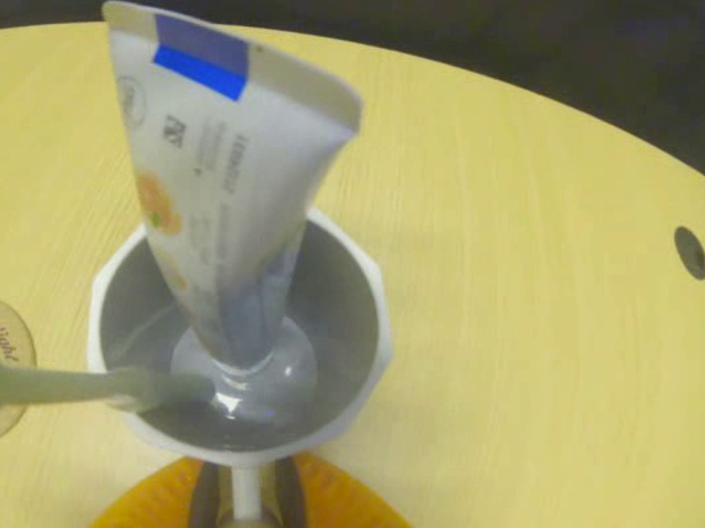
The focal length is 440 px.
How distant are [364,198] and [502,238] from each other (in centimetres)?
9.6

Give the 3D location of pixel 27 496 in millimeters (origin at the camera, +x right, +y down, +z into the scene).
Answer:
(-149, 132, 132)

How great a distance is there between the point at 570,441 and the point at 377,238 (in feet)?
0.600

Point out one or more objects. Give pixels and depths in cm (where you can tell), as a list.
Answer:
- toothpaste tube (223, 171)
- wooden desktop (522, 317): 24.3 cm
- white cup (336, 349)

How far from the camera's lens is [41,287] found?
185 millimetres

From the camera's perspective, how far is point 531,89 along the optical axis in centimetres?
42.5

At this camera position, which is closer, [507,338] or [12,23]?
[507,338]

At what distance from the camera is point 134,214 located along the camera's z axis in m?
0.220

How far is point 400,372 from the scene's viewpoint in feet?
0.696

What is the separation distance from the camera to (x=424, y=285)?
24.0 cm

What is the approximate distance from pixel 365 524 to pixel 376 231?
0.618 ft

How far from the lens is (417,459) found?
0.191 metres

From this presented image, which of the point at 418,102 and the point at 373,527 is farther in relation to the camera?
the point at 418,102

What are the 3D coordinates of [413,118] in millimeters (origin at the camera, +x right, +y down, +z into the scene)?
(52, -126, 314)

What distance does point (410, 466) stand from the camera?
18.9cm

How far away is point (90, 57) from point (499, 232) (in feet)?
1.226

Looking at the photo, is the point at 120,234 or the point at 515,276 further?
the point at 515,276

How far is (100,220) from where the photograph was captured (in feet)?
0.698
